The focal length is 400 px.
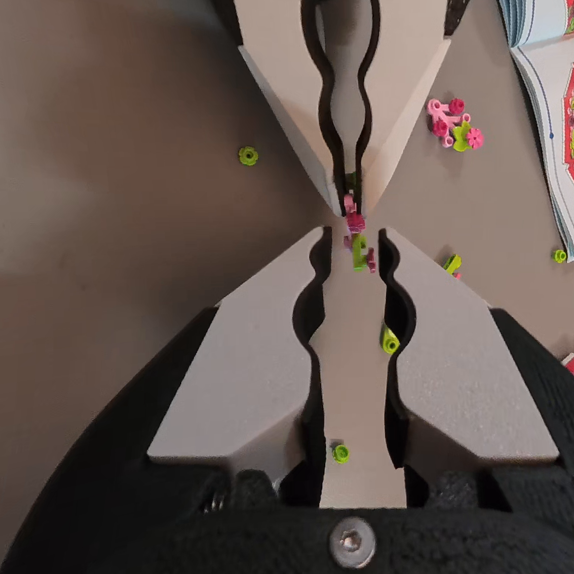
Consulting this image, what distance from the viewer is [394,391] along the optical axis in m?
0.074

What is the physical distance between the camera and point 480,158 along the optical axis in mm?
191

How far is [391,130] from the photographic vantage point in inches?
4.64

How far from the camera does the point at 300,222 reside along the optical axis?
0.175m

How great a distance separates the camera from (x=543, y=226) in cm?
20.3

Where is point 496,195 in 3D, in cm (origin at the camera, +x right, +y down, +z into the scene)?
(11.4, -5.0, 19.5)

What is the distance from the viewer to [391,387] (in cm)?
7.5

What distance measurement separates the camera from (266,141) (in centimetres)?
16.9

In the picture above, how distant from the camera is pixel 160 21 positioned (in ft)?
0.517

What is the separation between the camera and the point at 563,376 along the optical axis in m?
0.070

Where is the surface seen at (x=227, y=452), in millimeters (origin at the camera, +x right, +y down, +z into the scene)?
(-8, 26, 69)
